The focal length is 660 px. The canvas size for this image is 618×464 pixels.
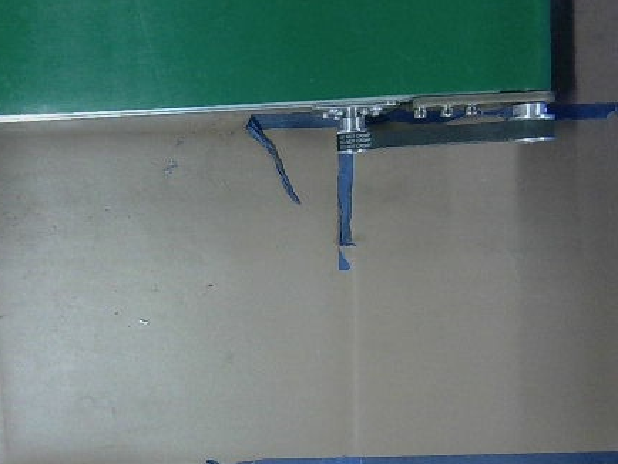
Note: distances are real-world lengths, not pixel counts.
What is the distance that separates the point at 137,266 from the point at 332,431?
17.8 cm

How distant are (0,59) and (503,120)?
28.4 cm

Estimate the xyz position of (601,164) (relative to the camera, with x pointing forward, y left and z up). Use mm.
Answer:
(448, -196, 45)

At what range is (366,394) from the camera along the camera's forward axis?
459 millimetres

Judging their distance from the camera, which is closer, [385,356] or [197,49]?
[197,49]

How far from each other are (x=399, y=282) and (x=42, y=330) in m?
0.25

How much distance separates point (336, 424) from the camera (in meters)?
0.46

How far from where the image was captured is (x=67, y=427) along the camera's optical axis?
1.513 ft

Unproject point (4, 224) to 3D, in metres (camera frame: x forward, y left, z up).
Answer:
(0.451, 0.208, 0.005)

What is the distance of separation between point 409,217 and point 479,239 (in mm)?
50

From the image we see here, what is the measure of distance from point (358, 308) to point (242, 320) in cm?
8.0

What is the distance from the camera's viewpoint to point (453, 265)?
1.485 ft

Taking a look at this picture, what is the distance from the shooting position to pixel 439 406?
0.46 meters

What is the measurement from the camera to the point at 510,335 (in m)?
0.46

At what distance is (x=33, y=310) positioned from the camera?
0.46 metres

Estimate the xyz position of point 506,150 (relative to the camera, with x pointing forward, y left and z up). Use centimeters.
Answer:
(44.7, -13.2, 5.5)

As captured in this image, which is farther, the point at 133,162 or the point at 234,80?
the point at 133,162

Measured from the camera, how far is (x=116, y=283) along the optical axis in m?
0.45

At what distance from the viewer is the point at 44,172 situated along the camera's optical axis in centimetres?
44.8

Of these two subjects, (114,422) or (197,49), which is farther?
(114,422)

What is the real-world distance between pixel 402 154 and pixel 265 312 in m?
0.14
